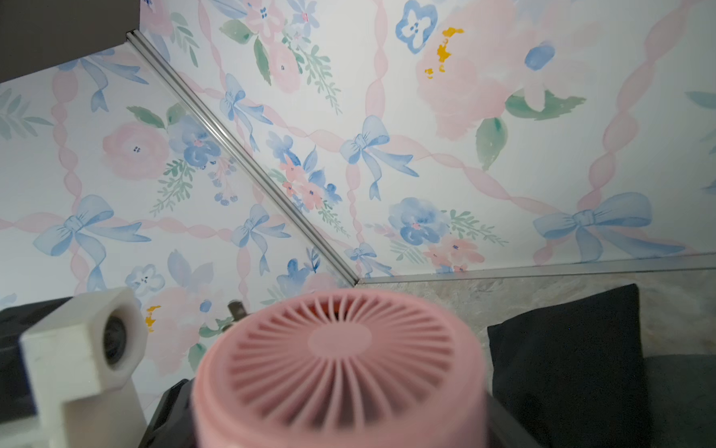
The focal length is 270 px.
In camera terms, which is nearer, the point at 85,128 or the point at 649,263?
the point at 649,263

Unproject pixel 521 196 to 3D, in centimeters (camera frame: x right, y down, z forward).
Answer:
(26.4, -4.2, 44.9)

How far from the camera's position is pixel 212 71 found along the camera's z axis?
671 mm

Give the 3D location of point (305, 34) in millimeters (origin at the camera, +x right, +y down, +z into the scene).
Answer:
(-94, -314, 477)

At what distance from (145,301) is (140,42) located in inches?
25.82

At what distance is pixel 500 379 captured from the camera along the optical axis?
408 millimetres

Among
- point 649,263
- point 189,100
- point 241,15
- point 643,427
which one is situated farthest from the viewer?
point 189,100

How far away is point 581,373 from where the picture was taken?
1.072ft

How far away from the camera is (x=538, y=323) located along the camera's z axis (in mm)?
406

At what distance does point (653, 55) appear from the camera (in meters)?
0.286

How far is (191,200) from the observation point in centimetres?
76.6

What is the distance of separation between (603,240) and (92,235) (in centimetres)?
103.0

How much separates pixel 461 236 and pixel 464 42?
1.087ft

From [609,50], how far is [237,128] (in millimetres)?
787

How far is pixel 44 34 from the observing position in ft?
1.706

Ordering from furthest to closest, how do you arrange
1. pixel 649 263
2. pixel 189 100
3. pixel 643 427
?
pixel 189 100 > pixel 649 263 > pixel 643 427

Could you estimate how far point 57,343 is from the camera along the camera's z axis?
91 mm

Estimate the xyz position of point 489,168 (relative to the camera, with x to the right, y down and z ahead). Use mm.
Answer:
(212, -84, 448)

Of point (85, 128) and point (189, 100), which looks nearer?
point (85, 128)

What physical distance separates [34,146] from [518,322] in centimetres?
105.2

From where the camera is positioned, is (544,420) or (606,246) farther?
(606,246)

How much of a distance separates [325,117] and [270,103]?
160 millimetres

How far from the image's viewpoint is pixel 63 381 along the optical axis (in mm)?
91
